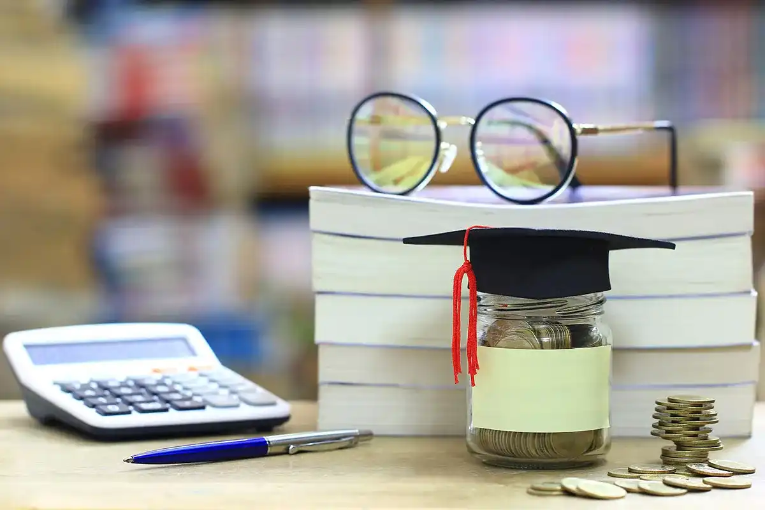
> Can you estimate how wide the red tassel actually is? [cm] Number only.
1.2
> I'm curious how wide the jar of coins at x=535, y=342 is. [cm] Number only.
7.4
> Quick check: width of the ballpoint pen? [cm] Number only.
0.9
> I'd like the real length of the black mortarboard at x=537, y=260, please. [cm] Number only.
12.5
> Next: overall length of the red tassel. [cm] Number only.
7.4
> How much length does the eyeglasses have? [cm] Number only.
17.2
